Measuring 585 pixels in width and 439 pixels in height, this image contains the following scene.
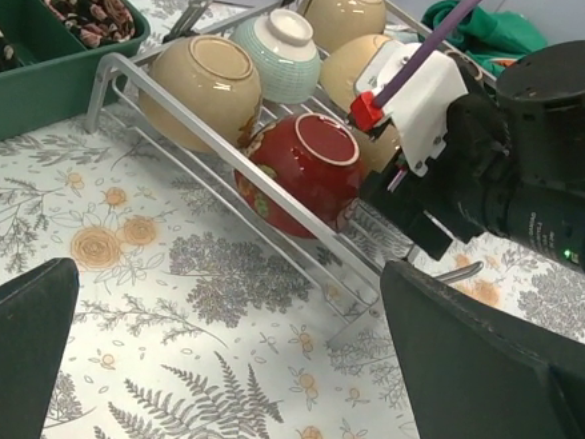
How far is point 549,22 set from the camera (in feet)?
2.930

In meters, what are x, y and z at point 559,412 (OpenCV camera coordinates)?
(0.036, 0.026, 0.075)

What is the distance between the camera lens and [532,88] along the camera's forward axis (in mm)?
257

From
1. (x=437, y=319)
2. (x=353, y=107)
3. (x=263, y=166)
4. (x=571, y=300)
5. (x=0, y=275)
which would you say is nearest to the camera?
(x=437, y=319)

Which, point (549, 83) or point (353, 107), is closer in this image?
point (549, 83)

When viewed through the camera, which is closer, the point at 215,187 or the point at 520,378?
the point at 520,378

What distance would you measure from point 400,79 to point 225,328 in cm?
23.0

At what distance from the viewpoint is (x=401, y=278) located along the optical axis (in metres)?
0.140

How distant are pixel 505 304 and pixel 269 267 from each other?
273mm

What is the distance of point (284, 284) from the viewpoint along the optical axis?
466 mm

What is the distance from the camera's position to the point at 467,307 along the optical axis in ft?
0.359

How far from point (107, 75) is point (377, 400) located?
0.352 metres

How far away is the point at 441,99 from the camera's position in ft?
1.089

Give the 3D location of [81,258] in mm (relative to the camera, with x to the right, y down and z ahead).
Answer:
(-164, 30, 393)

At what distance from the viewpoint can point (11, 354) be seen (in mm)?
102

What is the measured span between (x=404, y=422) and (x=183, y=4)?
0.543 metres

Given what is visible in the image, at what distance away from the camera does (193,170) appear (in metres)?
0.496

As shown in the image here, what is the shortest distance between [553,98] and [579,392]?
208 mm

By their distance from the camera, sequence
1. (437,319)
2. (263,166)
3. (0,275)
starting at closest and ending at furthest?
(437,319)
(0,275)
(263,166)

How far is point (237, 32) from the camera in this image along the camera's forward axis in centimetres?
53.4

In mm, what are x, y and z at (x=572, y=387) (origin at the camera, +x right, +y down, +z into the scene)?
(36, 22, 72)

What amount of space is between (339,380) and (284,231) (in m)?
0.129

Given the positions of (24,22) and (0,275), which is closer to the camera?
(0,275)
